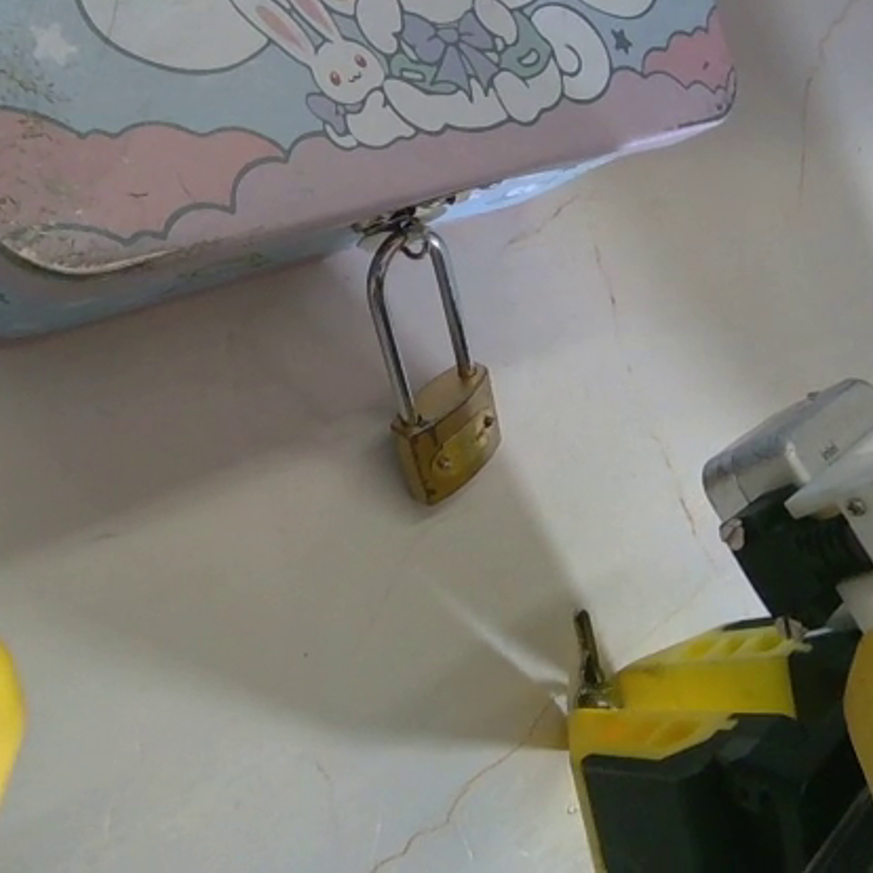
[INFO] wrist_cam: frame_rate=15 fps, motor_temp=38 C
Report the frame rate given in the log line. The frame rate is 15 fps.
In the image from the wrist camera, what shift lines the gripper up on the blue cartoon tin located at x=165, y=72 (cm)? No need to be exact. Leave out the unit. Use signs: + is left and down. [+4, -6]
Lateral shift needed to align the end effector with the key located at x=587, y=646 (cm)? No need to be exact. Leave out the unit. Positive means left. -5
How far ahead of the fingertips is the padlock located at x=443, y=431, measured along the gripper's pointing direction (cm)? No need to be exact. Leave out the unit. 11
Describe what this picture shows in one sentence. A yellow and black gripper holds a small metal key near a brass padlock hanging from a pastel box with cartoon rabbits, on a pale, cracked surface.
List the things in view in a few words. Cartoon box, padlock, key, gripper, pale surface
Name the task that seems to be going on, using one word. Unlocking
